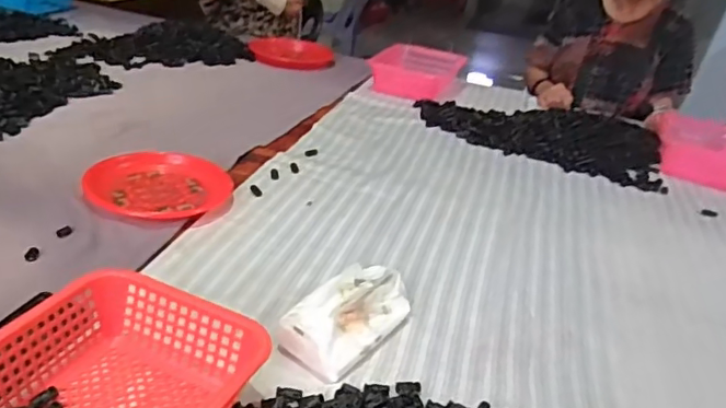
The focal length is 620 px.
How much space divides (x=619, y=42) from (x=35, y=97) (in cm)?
141.5

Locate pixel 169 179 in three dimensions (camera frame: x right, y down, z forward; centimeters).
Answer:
(-31.1, -3.8, 96.2)

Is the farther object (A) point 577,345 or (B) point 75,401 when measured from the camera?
(A) point 577,345

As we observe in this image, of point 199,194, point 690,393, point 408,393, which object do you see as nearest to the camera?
point 408,393

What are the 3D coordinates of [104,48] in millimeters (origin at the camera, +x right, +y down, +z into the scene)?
(-651, -388, 1524)

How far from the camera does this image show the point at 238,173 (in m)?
1.036

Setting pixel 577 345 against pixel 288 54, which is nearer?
pixel 577 345

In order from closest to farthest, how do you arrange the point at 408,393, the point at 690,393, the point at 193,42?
the point at 408,393, the point at 690,393, the point at 193,42

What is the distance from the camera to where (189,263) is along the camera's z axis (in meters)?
0.772

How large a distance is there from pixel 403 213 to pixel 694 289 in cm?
43.2

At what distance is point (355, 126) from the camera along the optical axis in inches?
52.98

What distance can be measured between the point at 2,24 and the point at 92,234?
1038 millimetres

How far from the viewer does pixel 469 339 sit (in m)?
0.758

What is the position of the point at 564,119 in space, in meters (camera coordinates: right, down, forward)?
(0.413, -0.171, 1.415)

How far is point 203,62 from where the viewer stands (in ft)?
5.157

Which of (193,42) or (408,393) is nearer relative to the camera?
(408,393)

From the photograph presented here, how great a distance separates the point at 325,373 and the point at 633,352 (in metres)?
0.398

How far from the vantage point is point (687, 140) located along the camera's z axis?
5.044ft

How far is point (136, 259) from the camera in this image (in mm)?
762

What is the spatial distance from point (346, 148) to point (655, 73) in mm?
1002

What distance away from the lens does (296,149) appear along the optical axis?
1185mm

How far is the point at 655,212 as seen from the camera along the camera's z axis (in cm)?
121.3

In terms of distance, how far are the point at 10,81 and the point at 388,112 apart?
791 mm
